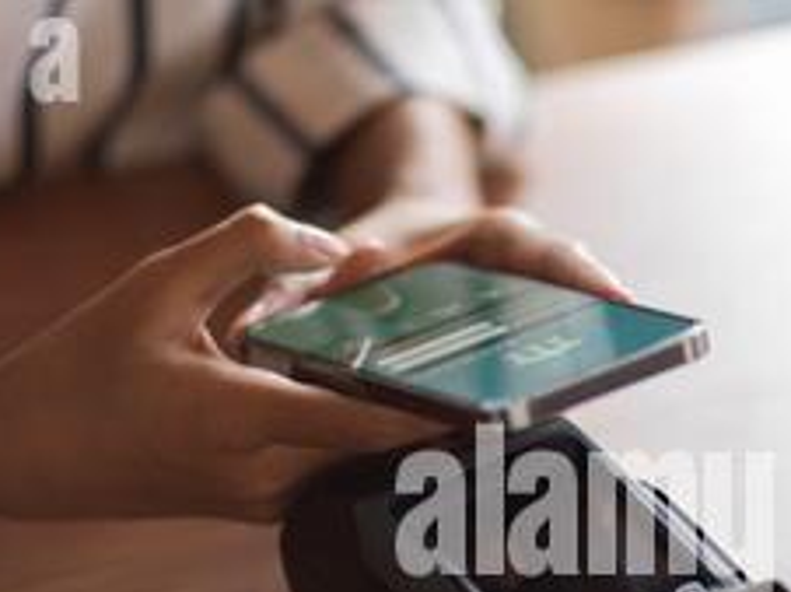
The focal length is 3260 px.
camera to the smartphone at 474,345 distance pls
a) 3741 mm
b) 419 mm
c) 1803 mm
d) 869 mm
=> d
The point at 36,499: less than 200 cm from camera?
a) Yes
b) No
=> a
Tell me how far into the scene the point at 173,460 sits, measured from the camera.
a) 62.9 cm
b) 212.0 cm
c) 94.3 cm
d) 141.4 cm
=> c
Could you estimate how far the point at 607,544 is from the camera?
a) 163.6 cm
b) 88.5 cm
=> b
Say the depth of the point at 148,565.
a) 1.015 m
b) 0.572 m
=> a
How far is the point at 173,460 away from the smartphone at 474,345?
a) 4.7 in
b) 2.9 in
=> a
